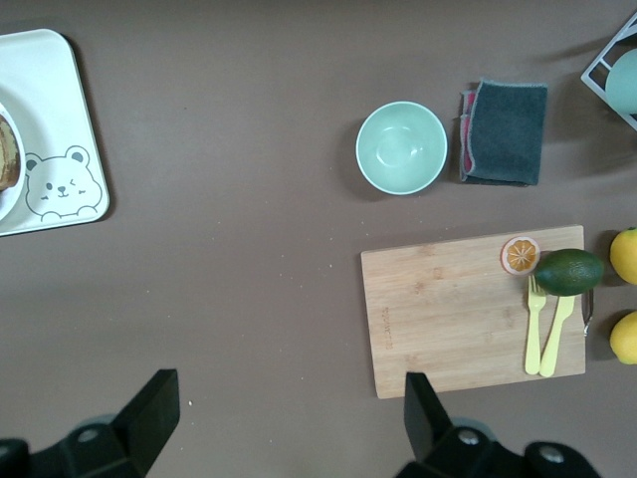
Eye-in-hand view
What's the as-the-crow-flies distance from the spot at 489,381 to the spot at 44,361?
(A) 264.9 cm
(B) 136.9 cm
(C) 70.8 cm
C
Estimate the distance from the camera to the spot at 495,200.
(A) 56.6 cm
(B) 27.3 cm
A
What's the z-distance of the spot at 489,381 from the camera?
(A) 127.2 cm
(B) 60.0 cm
B
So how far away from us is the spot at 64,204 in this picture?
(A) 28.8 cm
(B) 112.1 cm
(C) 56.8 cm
C
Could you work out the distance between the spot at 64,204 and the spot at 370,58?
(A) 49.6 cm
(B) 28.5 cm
A
